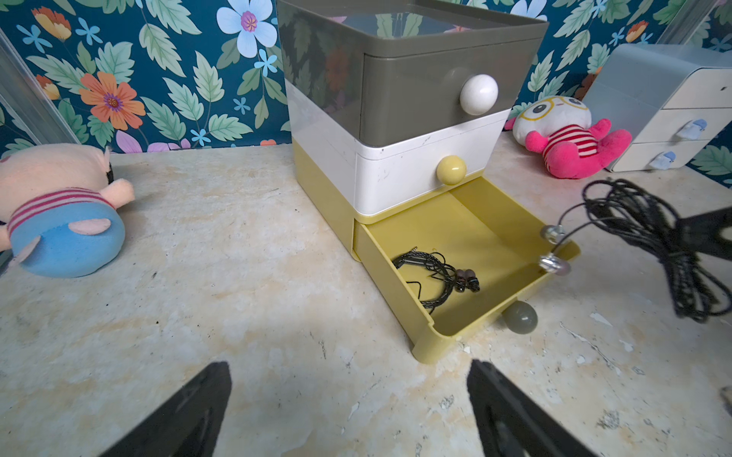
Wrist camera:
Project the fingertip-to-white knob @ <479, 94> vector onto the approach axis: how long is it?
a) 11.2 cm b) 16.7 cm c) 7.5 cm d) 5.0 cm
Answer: b
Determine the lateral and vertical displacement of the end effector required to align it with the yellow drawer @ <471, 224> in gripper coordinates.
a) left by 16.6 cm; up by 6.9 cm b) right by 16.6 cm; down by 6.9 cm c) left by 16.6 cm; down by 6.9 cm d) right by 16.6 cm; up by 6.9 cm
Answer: b
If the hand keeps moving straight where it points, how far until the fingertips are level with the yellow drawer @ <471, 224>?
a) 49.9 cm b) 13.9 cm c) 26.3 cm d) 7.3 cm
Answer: c
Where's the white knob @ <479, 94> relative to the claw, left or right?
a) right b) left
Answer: a
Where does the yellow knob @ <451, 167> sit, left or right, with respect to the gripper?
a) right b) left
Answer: a
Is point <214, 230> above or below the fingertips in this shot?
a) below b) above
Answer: b
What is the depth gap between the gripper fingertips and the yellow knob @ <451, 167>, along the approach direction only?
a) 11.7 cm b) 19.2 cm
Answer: b
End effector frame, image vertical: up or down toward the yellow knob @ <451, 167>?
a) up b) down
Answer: a
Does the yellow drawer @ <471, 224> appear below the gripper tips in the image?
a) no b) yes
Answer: a
